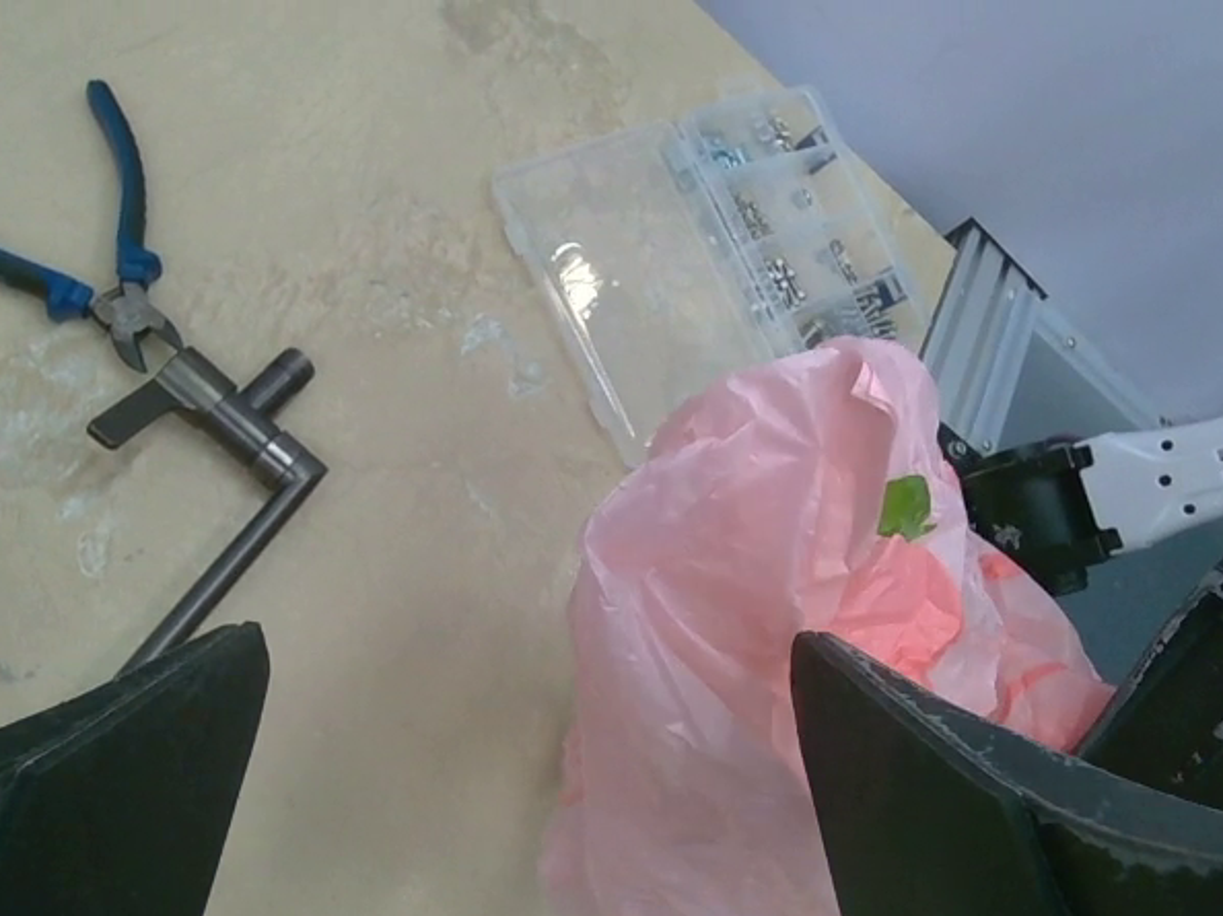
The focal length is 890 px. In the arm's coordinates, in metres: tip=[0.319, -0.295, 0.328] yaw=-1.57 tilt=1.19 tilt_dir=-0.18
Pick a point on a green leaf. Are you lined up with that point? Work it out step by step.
Green leaf: pixel (906, 509)
Where the gripper would land if it went straight down: (279, 734)
Offset right in the image ≈ 0.063 m
Offset up in the image ≈ 0.025 m
Image right, in the arm's axes = (cos(yaw), sin(yaw)) = (cos(-1.57), sin(-1.57)) = (0.001, -1.000)
Image up, in the arm's axes = (-sin(yaw), cos(yaw)) = (1.000, 0.001)
Move = offset right × image right + offset up × image up = 0.063 × (0.001, -1.000) + 0.025 × (1.000, 0.001) = (0.025, -0.063) m
Goal = tip + move = (0.319, -0.295) + (0.025, -0.063) = (0.344, -0.358) m
Length of the move = √(0.025² + (-0.063)²) = 0.068 m
Lined up (within 0.02 m)? 0.068 ≥ 0.02, so no
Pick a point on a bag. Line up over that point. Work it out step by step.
Bag: pixel (785, 530)
Where the gripper would land if it went straight down: (279, 734)
Offset right in the image ≈ 0.043 m
Offset up in the image ≈ 0.022 m
Image right, in the arm's axes = (cos(yaw), sin(yaw)) = (cos(-1.57), sin(-1.57)) = (0.001, -1.000)
Image up, in the arm's axes = (-sin(yaw), cos(yaw)) = (1.000, 0.001)
Move = offset right × image right + offset up × image up = 0.043 × (0.001, -1.000) + 0.022 × (1.000, 0.001) = (0.022, -0.043) m
Goal = tip + move = (0.319, -0.295) + (0.022, -0.043) = (0.341, -0.338) m
Length of the move = √(0.022² + (-0.043)²) = 0.048 m
Lined up to begin with (within 0.02 m)? 0.048 ≥ 0.02, so no
